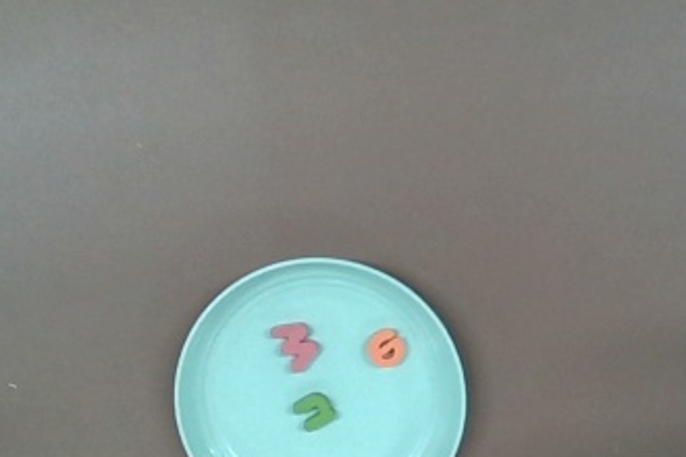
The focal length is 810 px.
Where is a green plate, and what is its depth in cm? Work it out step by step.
Position in the image: (250, 455)
Edge pixels: (175, 398), (466, 398)
Size in the image = 466 − 175 = 291 px
True size ≈ 19.8 cm
Distance from the camera = focal length × true size ÷ size in the image = 810 × 19.8 ÷ 291 = 55.1 cm
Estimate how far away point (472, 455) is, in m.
0.57
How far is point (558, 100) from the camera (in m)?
0.53
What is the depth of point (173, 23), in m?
0.53
